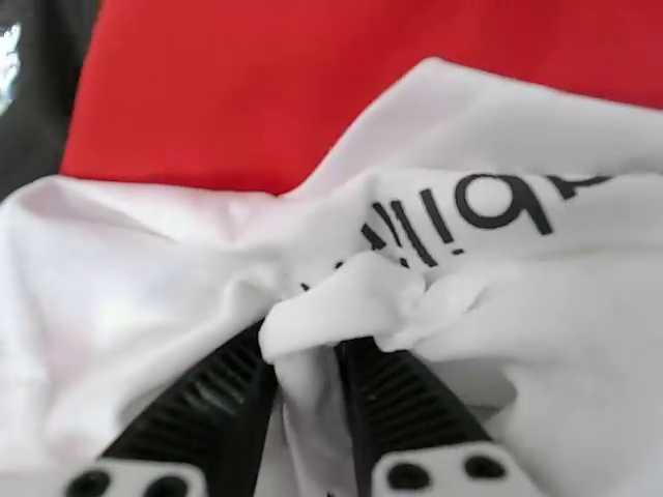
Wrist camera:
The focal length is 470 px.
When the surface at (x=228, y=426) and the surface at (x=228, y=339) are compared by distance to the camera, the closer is the surface at (x=228, y=426).
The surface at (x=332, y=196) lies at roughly 109 millimetres from the camera.
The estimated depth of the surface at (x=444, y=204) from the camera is 101 millimetres.
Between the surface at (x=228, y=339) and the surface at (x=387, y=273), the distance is 42 millimetres.
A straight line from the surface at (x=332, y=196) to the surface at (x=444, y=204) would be 26 millimetres long.
